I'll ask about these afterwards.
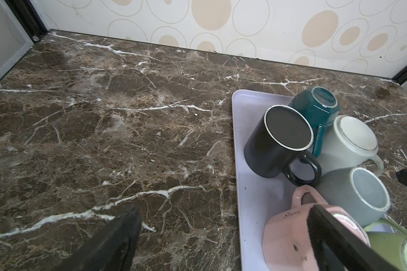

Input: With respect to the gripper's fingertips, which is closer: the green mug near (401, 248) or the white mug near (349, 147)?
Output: The green mug.
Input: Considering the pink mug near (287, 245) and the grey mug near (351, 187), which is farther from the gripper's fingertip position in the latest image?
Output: The grey mug.
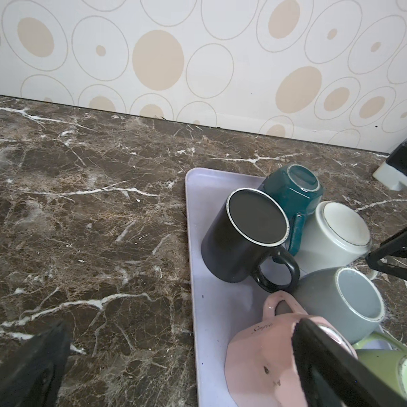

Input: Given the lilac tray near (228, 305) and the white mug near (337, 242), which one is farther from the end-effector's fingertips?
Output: The white mug.
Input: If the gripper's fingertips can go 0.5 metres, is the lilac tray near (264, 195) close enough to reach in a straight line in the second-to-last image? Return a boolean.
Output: True
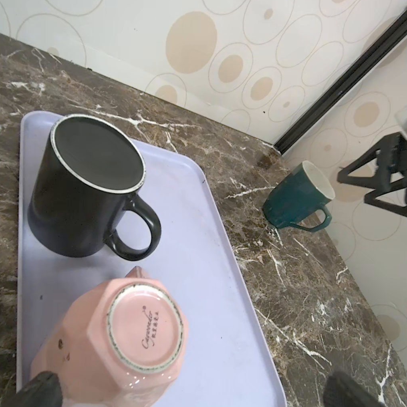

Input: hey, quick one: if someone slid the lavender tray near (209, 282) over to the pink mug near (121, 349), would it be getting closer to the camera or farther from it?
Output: Closer.
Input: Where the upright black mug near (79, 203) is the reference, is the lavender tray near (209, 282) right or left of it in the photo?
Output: Right.
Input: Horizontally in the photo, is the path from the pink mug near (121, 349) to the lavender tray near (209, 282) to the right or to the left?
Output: Right.
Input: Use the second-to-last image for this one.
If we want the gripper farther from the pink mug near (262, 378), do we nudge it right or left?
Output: Left.
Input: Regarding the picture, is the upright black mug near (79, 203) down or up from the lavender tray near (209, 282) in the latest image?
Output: Up.
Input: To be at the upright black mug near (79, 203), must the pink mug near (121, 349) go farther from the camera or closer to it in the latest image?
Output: Farther.
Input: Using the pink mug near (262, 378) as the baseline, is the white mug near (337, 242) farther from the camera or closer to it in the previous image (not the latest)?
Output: Farther.
